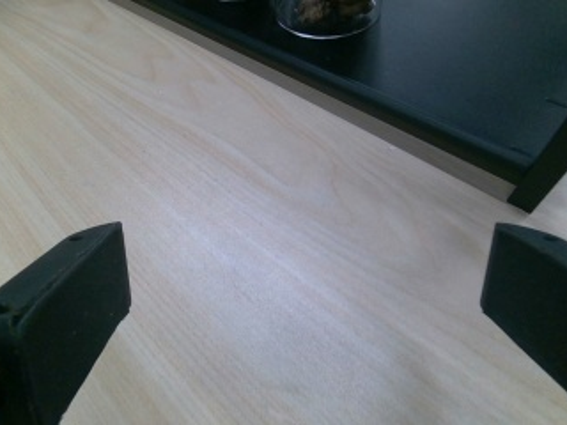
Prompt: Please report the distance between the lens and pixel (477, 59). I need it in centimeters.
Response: 20.5

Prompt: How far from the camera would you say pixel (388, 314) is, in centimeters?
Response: 13.7

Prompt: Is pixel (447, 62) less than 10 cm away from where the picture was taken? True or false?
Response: False

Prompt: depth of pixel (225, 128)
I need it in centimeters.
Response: 19.5

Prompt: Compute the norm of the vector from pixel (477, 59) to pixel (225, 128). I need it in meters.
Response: 0.137

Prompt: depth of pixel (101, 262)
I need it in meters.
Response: 0.080

